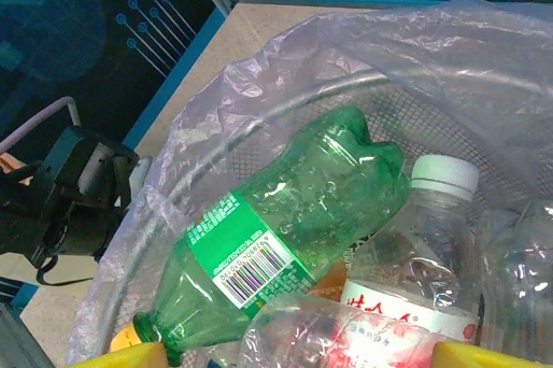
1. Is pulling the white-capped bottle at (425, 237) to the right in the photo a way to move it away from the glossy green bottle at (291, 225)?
yes
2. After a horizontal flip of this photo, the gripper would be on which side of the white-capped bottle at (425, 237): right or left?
right
